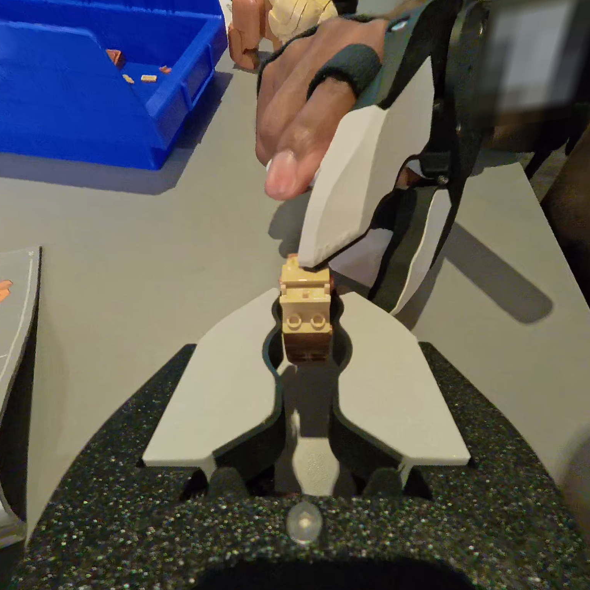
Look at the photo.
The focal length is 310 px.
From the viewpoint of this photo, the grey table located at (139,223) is 25.7 centimetres away.
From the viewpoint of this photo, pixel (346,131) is 10.7 centimetres away.
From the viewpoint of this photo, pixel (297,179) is 11.6 centimetres away.
